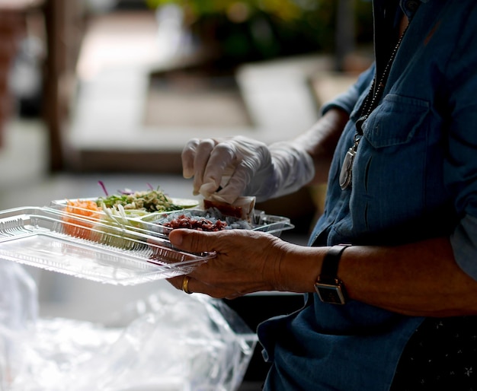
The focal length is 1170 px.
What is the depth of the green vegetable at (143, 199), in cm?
146.7
